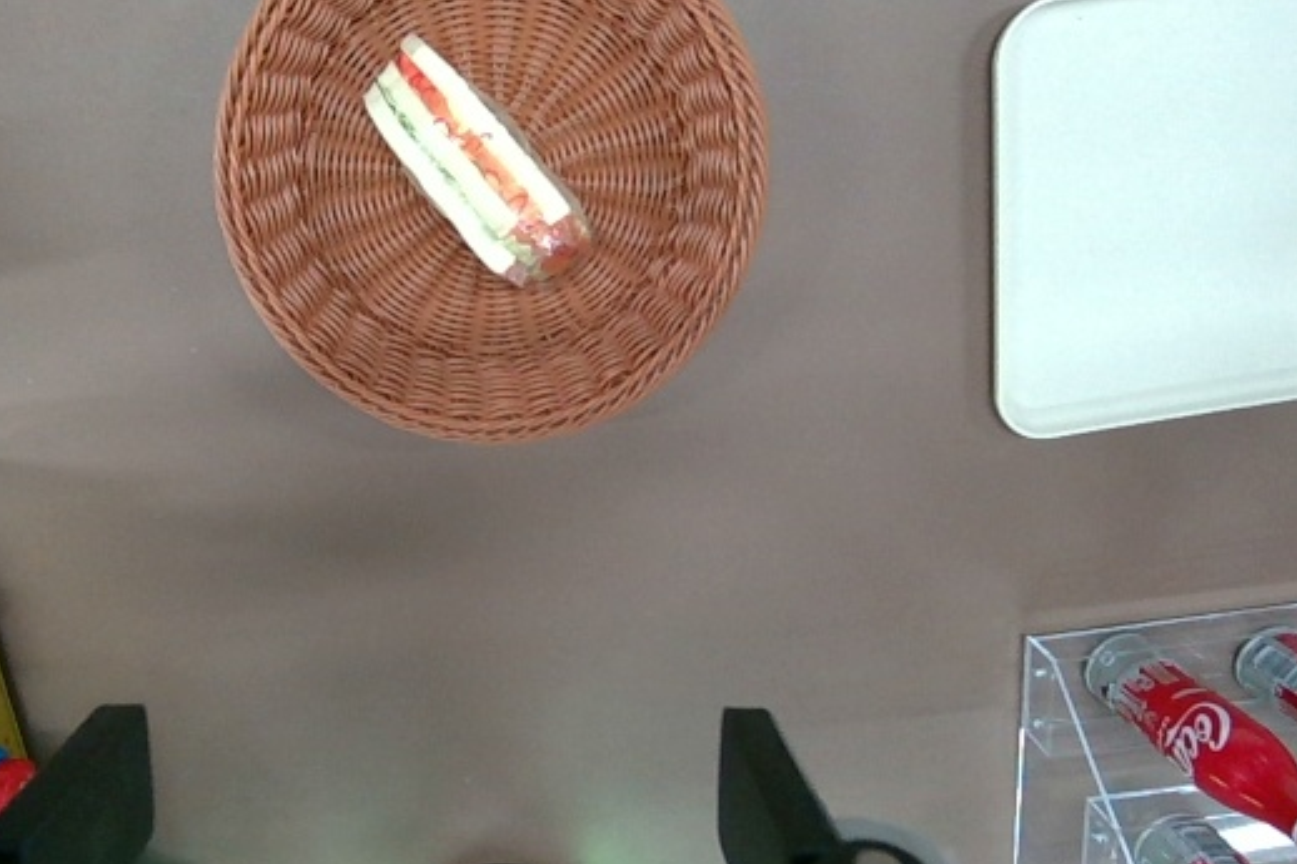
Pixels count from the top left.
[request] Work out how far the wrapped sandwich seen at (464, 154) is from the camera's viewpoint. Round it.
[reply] Estimated at 47 centimeters.
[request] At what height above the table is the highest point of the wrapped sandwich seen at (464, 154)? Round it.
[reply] Its top is 13 centimeters up.
